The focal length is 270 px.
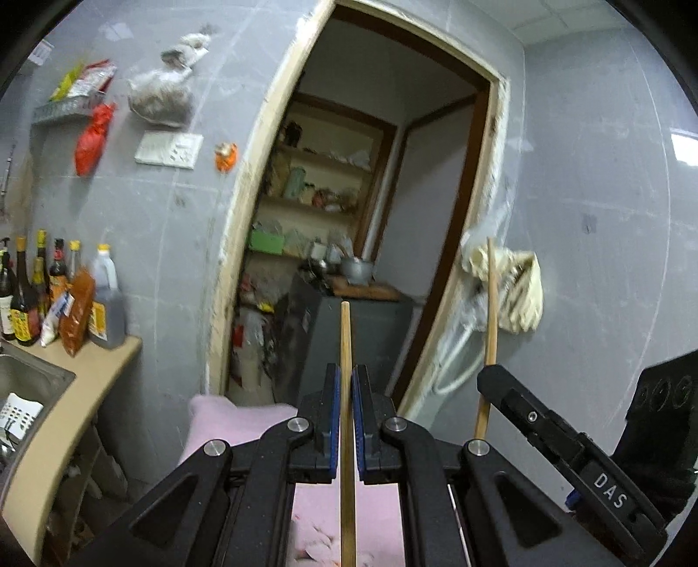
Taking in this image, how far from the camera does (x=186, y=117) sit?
43.8 centimetres

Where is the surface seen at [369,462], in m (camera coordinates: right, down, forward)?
(0.007, 0.045, 0.068)

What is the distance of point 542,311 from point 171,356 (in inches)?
42.45

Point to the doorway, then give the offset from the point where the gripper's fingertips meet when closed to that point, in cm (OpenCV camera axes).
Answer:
(371,196), offset (19.2, -82.9, 173.3)

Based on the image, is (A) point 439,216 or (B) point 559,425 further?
(A) point 439,216

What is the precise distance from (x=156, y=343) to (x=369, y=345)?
910 millimetres

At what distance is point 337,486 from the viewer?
0.379 metres

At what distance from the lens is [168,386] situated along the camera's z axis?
2.128ft

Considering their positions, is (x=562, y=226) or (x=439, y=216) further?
(x=439, y=216)

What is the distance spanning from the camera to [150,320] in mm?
583

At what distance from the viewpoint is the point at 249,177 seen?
1.882 feet

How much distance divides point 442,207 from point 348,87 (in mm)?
1206

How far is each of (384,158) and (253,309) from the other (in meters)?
1.468

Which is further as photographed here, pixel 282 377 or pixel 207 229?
pixel 282 377

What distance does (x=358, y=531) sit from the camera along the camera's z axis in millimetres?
298

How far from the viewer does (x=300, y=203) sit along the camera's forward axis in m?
1.812

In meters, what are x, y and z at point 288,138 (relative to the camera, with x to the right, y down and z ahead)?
(-0.400, -1.179, 1.620)

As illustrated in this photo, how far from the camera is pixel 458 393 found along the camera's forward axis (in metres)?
0.911
